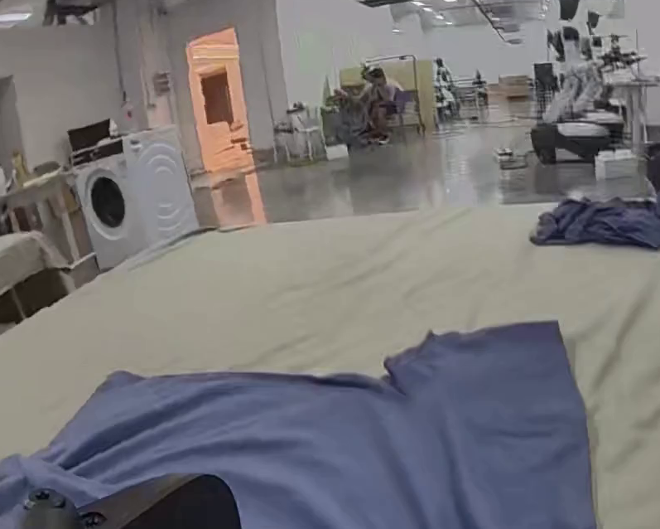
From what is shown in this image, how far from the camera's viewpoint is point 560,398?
16.22 inches

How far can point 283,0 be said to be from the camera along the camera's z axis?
22.989ft

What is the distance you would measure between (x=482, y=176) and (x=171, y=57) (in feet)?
20.909

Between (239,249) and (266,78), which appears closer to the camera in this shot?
(239,249)

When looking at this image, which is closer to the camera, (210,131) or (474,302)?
(474,302)

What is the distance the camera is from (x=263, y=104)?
25.054 ft

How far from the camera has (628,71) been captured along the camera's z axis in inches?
132.33

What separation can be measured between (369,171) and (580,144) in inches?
91.29

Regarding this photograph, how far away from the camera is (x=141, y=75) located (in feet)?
24.639

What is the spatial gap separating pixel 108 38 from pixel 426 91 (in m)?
5.616

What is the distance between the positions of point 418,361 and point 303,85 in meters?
7.504

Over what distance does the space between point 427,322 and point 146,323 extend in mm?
536

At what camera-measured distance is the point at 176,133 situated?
3274 mm

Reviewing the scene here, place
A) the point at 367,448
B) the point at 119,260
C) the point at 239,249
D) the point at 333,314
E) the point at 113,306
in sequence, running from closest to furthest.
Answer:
the point at 367,448
the point at 333,314
the point at 113,306
the point at 239,249
the point at 119,260

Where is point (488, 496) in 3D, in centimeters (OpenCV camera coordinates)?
(11.6, 18.8, 33.4)

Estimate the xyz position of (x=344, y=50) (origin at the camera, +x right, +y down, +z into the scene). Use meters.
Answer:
(0.073, -3.683, 7.811)

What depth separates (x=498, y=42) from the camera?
7044 mm

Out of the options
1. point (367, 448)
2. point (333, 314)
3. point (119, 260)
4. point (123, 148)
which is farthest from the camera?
point (119, 260)

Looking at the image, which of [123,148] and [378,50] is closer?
[123,148]

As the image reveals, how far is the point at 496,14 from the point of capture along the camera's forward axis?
6995mm

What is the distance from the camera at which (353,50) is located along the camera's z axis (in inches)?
310.69

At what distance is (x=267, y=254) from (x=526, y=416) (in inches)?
31.50

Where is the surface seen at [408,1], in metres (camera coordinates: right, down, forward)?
(1.069, -4.522, 7.307)
